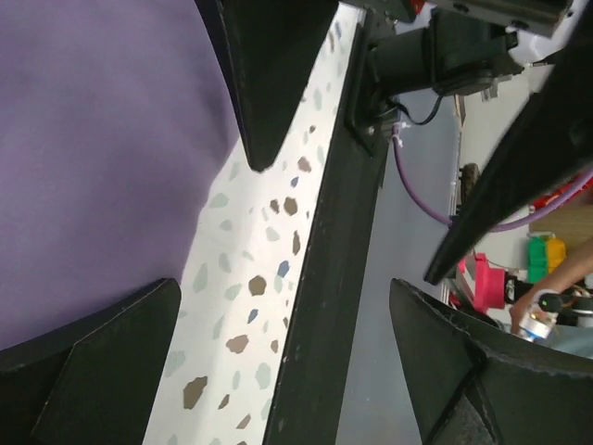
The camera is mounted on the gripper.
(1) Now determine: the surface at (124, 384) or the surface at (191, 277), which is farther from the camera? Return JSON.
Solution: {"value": "surface at (191, 277)"}
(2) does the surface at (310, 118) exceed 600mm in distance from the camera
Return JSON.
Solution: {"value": false}
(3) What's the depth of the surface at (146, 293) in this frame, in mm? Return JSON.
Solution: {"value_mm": 120}
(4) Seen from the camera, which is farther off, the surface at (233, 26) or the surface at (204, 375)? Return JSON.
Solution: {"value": "surface at (204, 375)"}
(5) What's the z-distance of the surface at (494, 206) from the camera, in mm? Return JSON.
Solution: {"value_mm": 91}
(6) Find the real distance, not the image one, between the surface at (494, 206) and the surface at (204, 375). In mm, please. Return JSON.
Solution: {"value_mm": 186}
